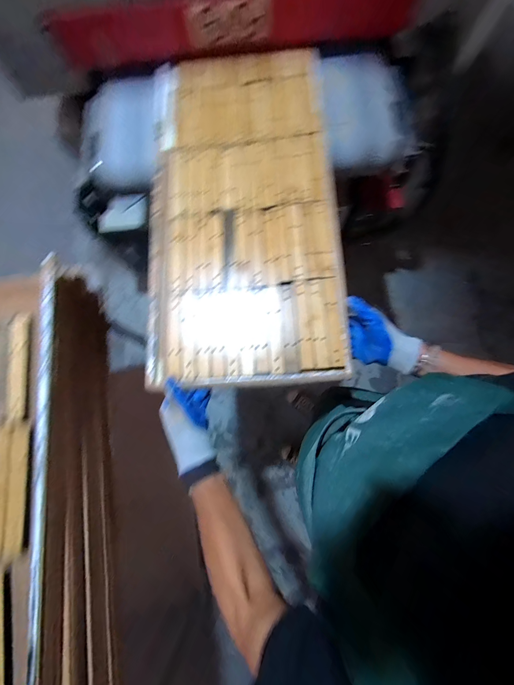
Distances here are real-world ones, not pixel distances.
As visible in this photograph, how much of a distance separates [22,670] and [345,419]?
0.62 metres

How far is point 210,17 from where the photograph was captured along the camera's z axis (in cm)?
66.2

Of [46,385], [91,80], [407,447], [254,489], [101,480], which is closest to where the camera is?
[407,447]

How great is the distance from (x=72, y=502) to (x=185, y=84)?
3.275 ft

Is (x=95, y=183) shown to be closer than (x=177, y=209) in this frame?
No

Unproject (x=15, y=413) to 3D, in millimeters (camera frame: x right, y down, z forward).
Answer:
(-404, 118, 459)

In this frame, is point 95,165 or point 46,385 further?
point 95,165

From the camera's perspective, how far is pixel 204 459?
42.3 cm

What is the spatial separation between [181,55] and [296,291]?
706 mm

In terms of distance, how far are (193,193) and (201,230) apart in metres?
0.11

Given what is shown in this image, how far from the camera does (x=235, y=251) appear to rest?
595 mm

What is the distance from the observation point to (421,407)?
27.9 centimetres

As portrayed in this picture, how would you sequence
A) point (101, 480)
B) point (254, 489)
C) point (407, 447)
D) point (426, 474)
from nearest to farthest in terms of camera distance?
1. point (426, 474)
2. point (407, 447)
3. point (101, 480)
4. point (254, 489)

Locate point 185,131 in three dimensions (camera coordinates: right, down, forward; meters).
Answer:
(-0.185, -0.547, 0.712)

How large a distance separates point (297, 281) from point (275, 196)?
218 mm

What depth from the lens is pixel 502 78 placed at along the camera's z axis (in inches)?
40.06

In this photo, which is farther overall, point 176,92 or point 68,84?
point 68,84

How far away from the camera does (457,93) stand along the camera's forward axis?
3.219 ft

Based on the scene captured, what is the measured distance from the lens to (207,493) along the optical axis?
0.40 meters

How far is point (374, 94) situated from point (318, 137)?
0.24 metres

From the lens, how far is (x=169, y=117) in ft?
2.33

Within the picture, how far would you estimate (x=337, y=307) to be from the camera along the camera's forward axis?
0.55 m

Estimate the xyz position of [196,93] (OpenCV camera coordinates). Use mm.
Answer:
(-157, -646, 712)
